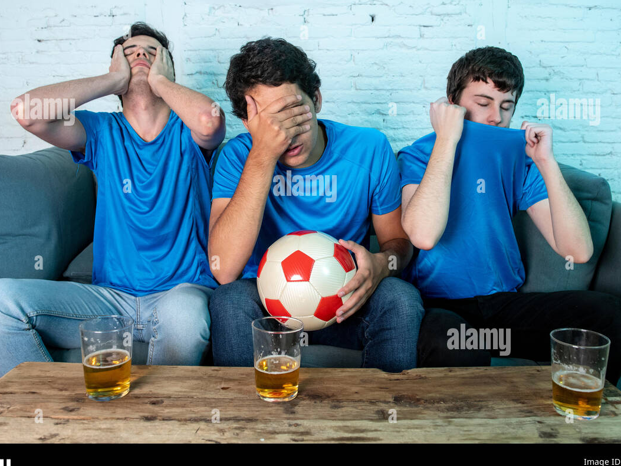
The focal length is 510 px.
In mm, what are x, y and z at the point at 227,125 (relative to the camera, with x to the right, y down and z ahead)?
(-432, -556, 2647)

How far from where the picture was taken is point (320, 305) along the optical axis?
1.37m

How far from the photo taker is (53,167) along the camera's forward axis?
6.91ft

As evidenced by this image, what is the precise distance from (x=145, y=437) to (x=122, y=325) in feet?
1.05

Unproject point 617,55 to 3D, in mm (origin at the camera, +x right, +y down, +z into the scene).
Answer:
(1562, -903, 2607)

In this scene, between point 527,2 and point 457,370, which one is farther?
point 527,2

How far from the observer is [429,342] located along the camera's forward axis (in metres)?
1.52

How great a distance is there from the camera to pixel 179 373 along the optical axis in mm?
1196

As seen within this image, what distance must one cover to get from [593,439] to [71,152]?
77.2 inches

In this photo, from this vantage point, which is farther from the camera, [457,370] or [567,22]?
[567,22]

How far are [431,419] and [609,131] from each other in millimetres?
2325

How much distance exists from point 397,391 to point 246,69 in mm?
1061

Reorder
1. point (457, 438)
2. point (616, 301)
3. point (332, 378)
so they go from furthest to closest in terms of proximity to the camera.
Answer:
point (616, 301), point (332, 378), point (457, 438)

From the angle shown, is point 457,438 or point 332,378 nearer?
point 457,438

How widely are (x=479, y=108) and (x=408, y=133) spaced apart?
0.76 metres

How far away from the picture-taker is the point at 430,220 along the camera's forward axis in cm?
166

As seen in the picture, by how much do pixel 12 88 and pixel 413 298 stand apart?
238 cm

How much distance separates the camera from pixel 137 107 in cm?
198

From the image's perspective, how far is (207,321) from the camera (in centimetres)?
163

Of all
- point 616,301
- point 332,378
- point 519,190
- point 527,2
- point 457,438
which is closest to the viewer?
point 457,438

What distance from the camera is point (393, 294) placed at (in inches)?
61.0

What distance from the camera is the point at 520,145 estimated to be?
1.88 m

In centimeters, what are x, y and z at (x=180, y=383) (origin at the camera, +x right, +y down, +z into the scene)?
(-29, 33, 114)
